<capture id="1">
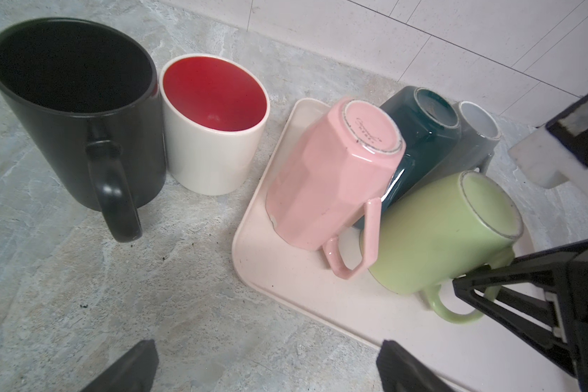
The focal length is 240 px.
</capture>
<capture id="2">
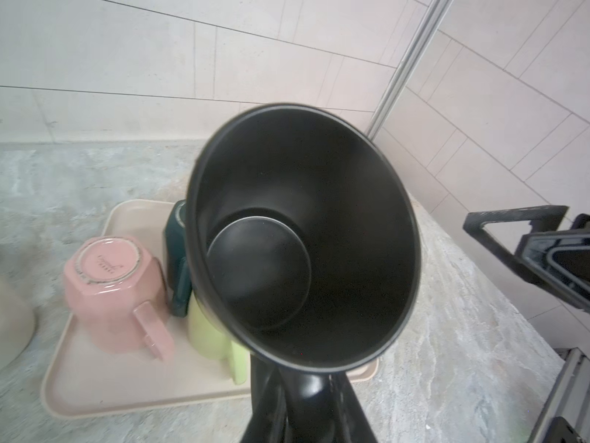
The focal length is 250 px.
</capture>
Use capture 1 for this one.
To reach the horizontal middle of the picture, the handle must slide right.
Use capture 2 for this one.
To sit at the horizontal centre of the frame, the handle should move right.
